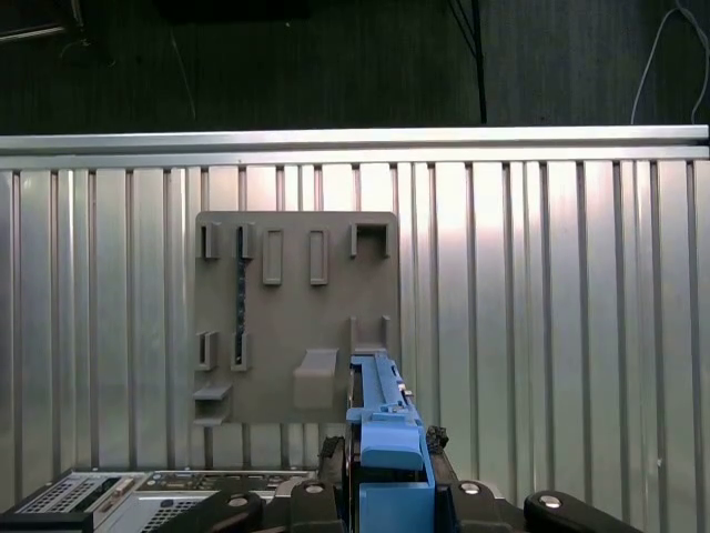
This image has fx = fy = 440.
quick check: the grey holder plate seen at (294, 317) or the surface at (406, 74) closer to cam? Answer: The grey holder plate seen at (294, 317) is nearer.
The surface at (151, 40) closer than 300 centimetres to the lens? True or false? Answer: True
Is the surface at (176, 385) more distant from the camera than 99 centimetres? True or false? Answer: False
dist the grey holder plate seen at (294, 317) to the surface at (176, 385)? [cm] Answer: That's roughly 14.3 centimetres.
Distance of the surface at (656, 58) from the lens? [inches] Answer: That's 50.3 inches.
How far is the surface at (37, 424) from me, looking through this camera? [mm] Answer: Close to 449 millimetres.
